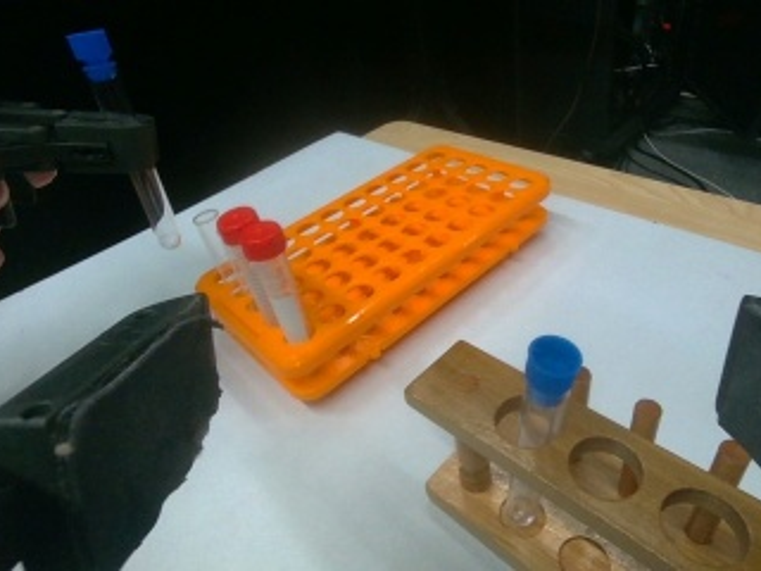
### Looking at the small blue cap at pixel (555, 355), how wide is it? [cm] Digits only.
1.5

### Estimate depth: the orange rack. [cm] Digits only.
34.8

